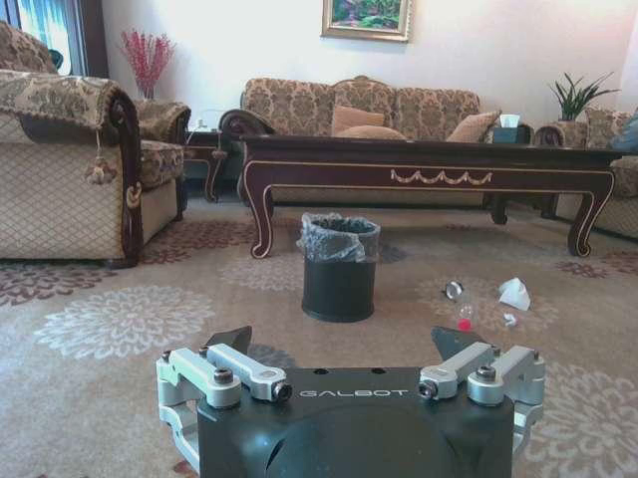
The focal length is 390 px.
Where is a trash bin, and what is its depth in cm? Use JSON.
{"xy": [340, 246], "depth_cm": 107.8}
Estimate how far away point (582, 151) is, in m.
1.719
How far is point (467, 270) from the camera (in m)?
1.643
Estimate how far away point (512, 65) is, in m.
3.711
